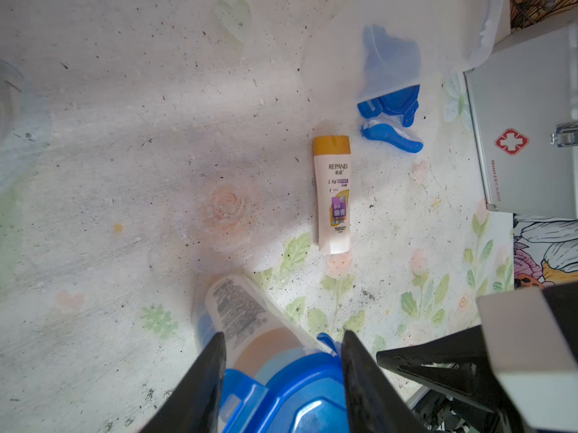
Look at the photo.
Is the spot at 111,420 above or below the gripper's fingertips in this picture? The spot at 111,420 appears below the gripper's fingertips in the picture.
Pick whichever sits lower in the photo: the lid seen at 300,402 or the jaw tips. In the photo, the lid seen at 300,402 appears lower than the jaw tips.
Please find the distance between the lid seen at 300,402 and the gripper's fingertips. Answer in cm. It measures 3.1 cm.
